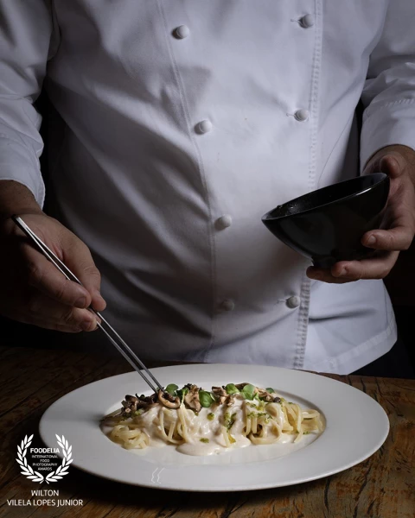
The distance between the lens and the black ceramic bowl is 920 millimetres.
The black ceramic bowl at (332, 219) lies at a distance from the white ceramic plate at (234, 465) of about 259 millimetres.
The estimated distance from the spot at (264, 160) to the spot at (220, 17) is 163 millimetres.
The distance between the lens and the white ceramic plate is 795 millimetres.
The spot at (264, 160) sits 1068 millimetres from the camera.
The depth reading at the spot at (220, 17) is 1065 millimetres.
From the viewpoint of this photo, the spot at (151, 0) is 1062 millimetres away.
